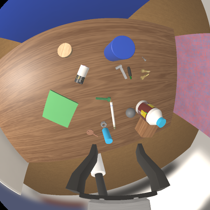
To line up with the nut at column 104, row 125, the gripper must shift left.
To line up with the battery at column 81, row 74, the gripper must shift left.
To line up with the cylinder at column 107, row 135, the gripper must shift left.
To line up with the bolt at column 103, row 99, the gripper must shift left.
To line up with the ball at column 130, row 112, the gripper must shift right.
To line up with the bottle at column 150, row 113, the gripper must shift right.
